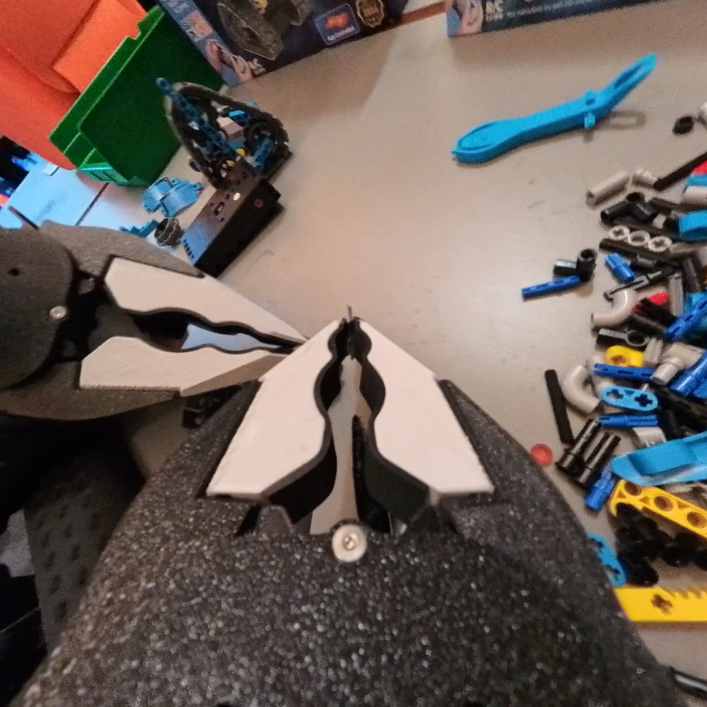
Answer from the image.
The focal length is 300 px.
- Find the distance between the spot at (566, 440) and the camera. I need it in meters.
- 0.12 meters, roughly.
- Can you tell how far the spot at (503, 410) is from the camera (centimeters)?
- It's roughly 14 centimeters from the lens.
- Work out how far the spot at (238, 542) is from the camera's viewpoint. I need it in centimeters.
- About 5 centimeters.
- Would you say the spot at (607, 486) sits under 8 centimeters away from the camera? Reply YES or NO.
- NO
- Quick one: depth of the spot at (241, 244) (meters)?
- I'd say 0.29 meters.
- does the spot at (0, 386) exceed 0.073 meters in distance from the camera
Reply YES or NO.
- YES
